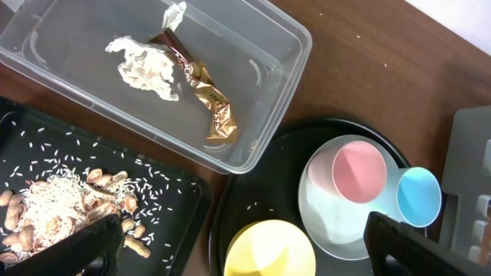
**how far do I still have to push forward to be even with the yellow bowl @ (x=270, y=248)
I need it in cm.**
17.5 centimetres.

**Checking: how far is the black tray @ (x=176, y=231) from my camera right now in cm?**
32.5 centimetres.

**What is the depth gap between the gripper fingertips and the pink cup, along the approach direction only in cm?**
20.2 centimetres.

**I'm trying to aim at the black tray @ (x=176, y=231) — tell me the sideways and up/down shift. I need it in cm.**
Left: 9.0 centimetres and down: 18.0 centimetres.

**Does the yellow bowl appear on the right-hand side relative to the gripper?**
Yes.

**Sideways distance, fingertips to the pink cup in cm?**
Right: 13.2 centimetres.

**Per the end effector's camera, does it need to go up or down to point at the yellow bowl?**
Down.

